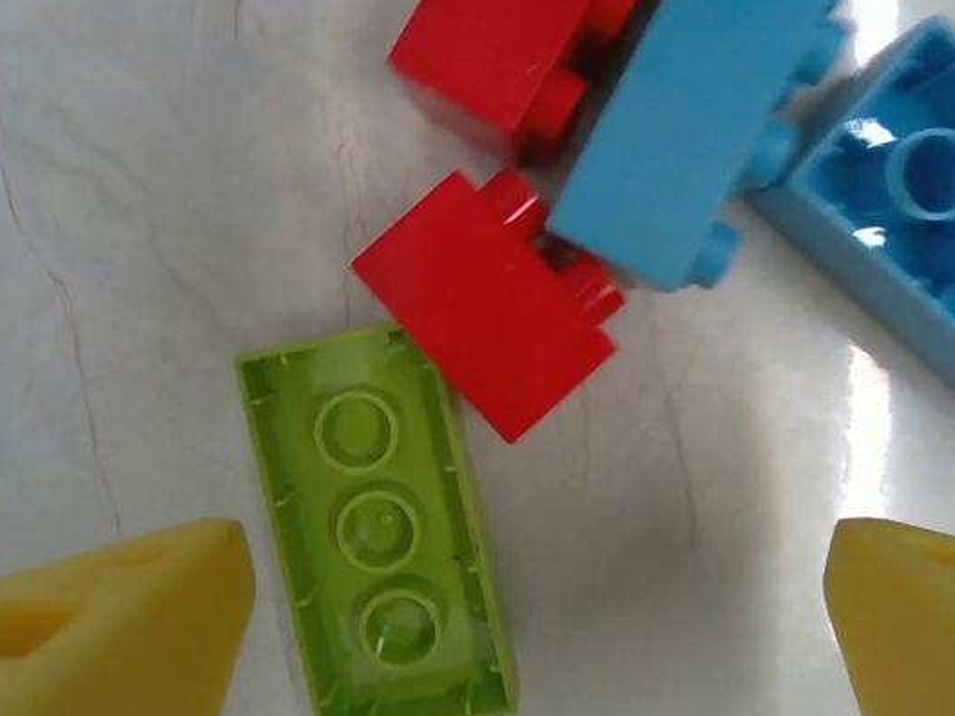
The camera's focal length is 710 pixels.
1. I'd like the distance from the camera to the long red brick at (544, 6). [cm] No need to be exact. Leave out the unit.
9
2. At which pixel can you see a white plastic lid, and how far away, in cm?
not in frame
3. Give me the range from the camera to the lime brick. [cm] No need to be exact. Leave out the unit.
11
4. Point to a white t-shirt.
white t-shirt not found
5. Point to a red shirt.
no red shirt in view
6. Locate a small red brick and estimate the distance from the camera (cm).
(486, 305), 9 centimetres
